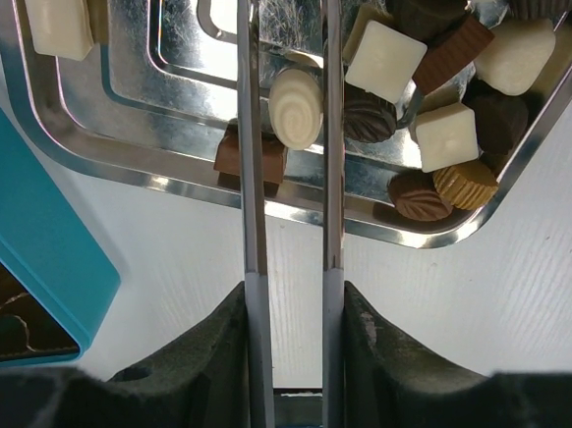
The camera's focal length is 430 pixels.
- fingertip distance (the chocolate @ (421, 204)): 11.0 centimeters
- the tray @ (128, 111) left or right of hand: left
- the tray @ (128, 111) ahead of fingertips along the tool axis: 10.9 centimeters
